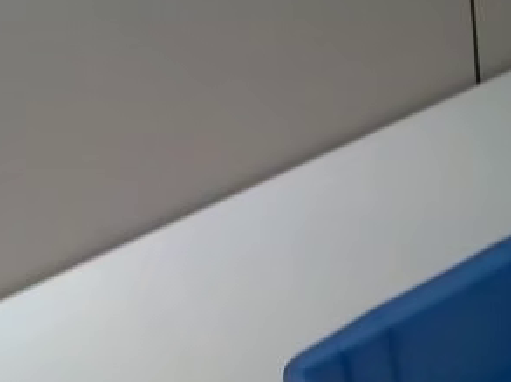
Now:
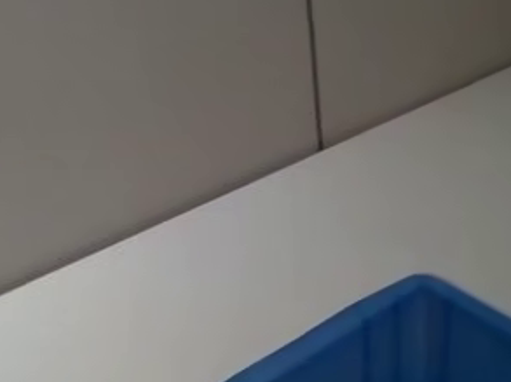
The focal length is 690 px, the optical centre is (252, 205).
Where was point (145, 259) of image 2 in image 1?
[292, 197]
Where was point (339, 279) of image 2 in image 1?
[495, 218]
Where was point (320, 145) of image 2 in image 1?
[477, 78]
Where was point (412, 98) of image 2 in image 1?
out of view
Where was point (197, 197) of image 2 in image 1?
[345, 136]
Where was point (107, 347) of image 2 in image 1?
[252, 283]
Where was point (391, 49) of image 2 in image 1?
out of view
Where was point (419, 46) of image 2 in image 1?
out of view
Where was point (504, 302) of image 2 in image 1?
out of view
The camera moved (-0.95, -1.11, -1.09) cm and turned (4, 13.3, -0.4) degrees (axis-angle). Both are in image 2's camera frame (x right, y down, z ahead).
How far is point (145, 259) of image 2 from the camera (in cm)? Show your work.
Same point in image 1: (292, 197)
Lens distortion: small
Corrected for the turn = (292, 197) rotated by (-4, -13.3, 0.4) degrees = (130, 245)
Shift in x = 130 - 145 = -15 px
Pixels from centre = 130 - 252 = -122 px
Depth = (focal length · move right - pixels from centre · move ahead) / shift = (690 · (-0.95) - (-122) · (-1.09)) / (-15) = (-655.5 - 132.98) / (-15) = -788.48 / (-15) = 52.6 cm
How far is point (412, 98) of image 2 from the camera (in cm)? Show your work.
Same point in image 1: out of view, so can't triangulate
Estimated depth ≈ 73.3 cm
